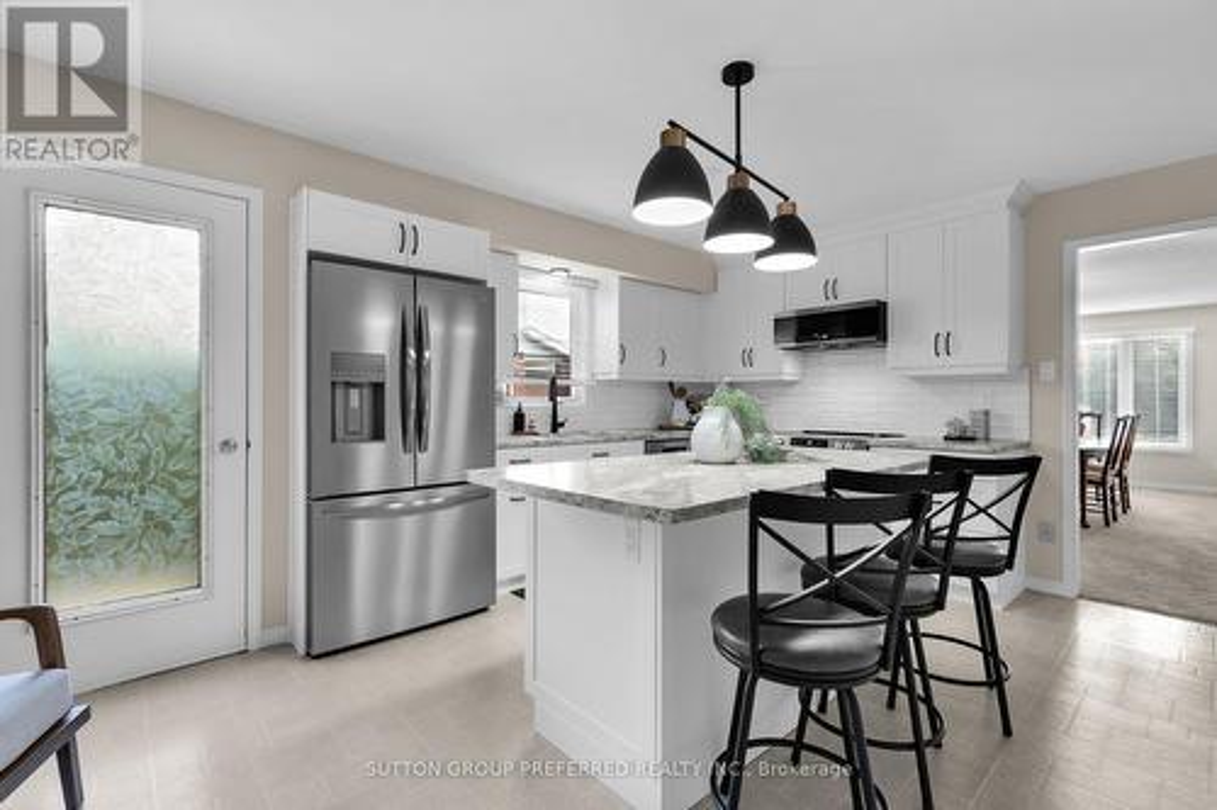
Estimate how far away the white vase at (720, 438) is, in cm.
238.1
